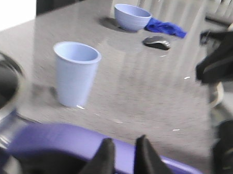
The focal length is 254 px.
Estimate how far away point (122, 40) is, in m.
0.90
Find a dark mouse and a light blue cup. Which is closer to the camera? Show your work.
Dark mouse: pixel (157, 42), depth ≈ 90.3 cm
Light blue cup: pixel (74, 73), depth ≈ 46.0 cm
Compare the depths: 46.0 < 90.3
Answer: light blue cup
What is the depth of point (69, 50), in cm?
50.3
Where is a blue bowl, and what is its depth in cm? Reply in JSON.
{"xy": [132, 16], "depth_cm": 94.7}
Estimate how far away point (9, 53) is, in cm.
60.8
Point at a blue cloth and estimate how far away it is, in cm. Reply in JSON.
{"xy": [166, 27], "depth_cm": 111.9}
